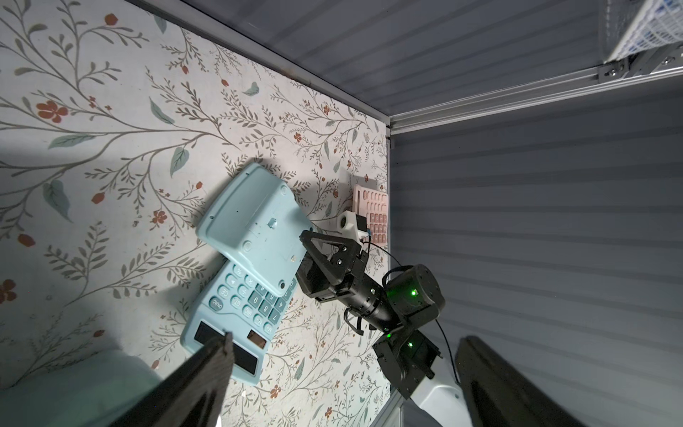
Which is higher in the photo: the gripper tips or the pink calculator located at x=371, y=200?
the pink calculator located at x=371, y=200
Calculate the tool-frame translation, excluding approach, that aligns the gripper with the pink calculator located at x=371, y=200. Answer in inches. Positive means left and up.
[-2.6, -5.0]
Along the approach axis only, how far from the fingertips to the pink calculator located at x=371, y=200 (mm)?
420
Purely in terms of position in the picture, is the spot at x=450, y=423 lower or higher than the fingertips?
lower
